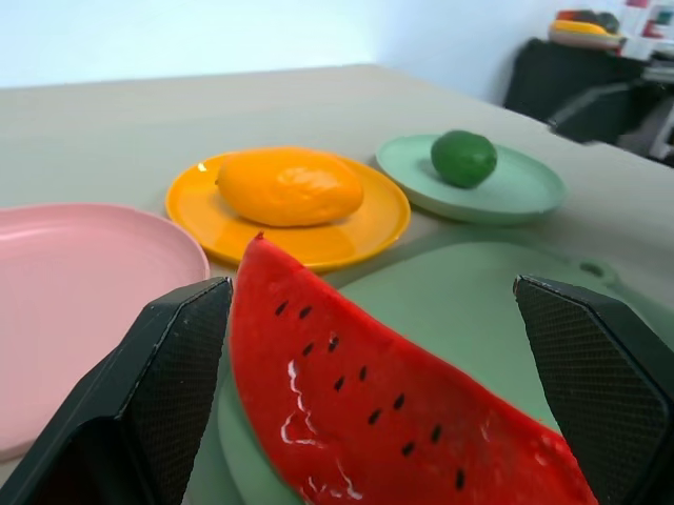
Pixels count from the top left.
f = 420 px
<question>What depth would a depth sensor at the camera report for point (421, 370), in centimeters? No need to be exact. Tell me briefly.</question>
<answer>Close to 13 cm.</answer>
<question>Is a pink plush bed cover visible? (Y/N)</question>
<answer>N</answer>
<question>I want to know how far point (499, 257) is from the camera. Measure in centimeters. No need to be exact. Tell me briefly.</question>
<answer>It's about 32 cm away.</answer>
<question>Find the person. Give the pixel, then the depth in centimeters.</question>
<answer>I can't tell, because I don't see any person.</answer>
